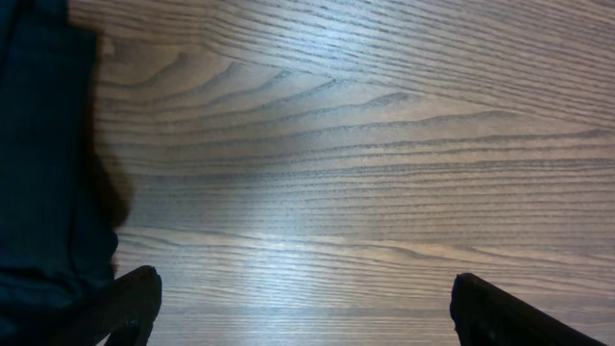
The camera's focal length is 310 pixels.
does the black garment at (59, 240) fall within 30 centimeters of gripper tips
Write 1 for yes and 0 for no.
1

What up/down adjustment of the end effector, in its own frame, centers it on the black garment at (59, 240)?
down 3.9 centimeters

